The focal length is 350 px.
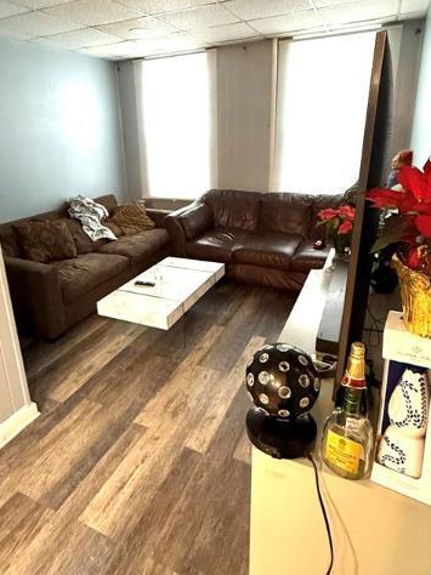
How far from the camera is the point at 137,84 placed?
4212mm

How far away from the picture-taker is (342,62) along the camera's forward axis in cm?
347

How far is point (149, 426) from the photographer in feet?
6.55

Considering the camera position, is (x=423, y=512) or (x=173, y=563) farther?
(x=173, y=563)

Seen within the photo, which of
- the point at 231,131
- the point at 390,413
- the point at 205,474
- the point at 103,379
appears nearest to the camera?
the point at 390,413

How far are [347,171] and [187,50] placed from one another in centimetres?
232

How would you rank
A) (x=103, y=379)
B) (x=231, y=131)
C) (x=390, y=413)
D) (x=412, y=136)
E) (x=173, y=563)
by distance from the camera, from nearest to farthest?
(x=390, y=413)
(x=173, y=563)
(x=103, y=379)
(x=412, y=136)
(x=231, y=131)

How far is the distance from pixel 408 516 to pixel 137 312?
5.86 ft

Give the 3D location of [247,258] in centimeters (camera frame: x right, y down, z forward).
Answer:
(29, -31, 349)

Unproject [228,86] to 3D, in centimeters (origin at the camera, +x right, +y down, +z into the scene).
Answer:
(15, -235, 387)

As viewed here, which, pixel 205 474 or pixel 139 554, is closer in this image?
pixel 139 554

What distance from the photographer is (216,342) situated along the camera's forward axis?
274 cm

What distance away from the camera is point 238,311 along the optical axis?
316cm

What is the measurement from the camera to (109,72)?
4.19 m

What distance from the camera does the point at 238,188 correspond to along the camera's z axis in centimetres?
429

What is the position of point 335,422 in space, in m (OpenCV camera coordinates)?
(0.26, 0.29, 0.86)

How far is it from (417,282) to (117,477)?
62.3 inches

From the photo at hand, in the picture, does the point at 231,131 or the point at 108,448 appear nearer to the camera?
the point at 108,448

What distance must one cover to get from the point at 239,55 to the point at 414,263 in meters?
3.93

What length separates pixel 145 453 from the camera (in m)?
1.84

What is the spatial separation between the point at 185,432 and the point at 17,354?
3.21 ft

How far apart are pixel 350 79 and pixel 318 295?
9.37 ft

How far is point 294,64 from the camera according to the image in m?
3.60
